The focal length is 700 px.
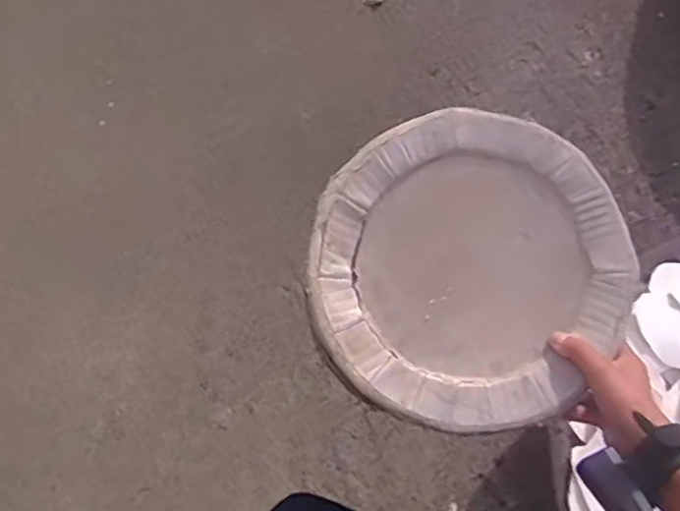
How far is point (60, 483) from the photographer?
51.10 inches

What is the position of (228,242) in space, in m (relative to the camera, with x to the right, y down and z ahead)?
(-0.226, -0.027, 1.419)

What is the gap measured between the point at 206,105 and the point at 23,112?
407 millimetres

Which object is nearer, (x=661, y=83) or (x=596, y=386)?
(x=596, y=386)

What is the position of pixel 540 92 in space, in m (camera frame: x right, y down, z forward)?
(0.426, -0.345, 1.484)

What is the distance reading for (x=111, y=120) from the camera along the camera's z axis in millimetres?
1547

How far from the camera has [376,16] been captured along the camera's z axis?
157.6 centimetres

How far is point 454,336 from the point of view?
0.648 m

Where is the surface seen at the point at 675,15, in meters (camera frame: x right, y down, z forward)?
(0.676, -0.484, 1.409)

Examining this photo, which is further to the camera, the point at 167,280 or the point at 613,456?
the point at 167,280

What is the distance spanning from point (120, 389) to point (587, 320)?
0.994 metres

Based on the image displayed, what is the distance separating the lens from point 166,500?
4.236ft

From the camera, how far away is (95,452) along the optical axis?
51.83 inches

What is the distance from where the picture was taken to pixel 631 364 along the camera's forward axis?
64.0 centimetres

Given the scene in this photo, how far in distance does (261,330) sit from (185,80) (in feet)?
1.991

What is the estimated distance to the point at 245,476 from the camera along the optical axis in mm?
1303

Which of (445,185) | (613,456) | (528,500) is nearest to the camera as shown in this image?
(613,456)

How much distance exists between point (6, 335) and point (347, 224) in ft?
3.345

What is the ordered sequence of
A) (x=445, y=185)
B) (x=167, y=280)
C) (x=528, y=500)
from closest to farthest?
(x=445, y=185), (x=528, y=500), (x=167, y=280)

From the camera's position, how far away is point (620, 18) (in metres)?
1.497

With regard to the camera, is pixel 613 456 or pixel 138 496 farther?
pixel 138 496

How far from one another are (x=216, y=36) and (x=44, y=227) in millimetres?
565

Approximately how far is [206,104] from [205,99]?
0.012m
